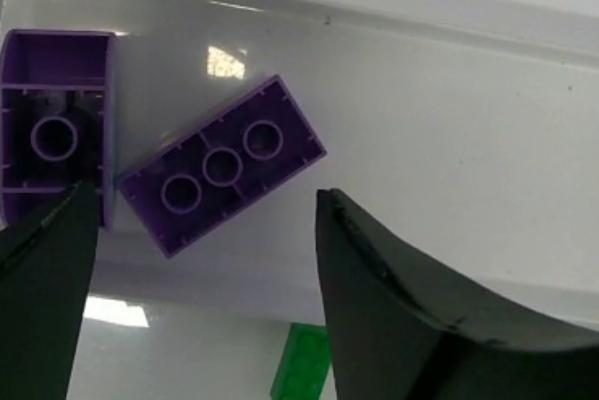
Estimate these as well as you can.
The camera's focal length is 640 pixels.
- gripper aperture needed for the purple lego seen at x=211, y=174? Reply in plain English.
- Just about 3.1 cm.
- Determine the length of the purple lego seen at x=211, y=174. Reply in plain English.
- 6.3 cm, roughly.
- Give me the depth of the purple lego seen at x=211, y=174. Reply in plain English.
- The purple lego seen at x=211, y=174 sits about 21.1 cm away.
